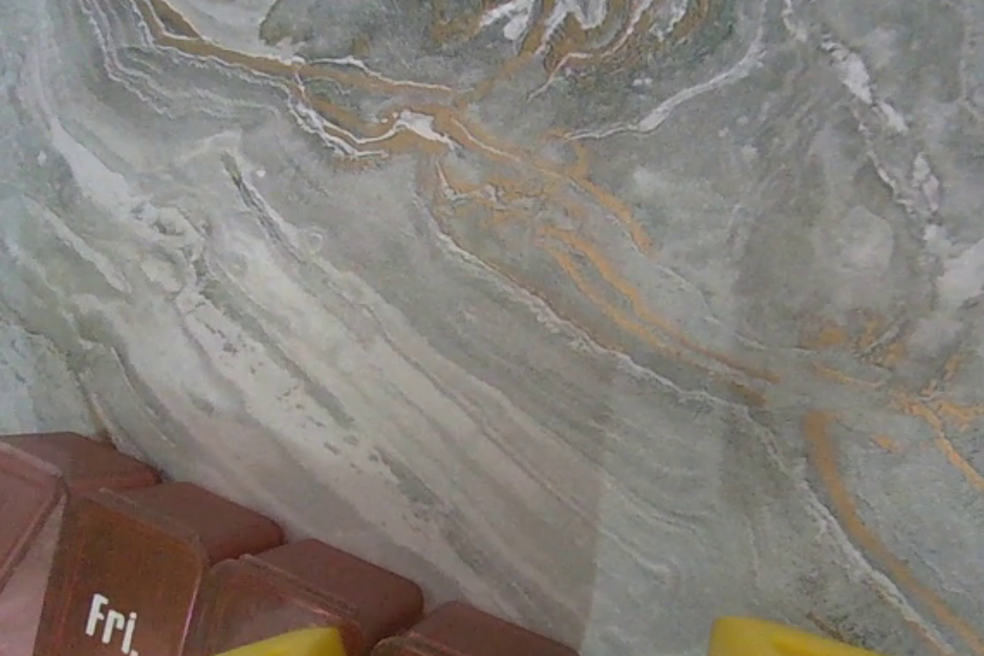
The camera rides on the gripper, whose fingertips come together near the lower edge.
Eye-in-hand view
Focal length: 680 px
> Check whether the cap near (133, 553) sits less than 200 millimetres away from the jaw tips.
yes
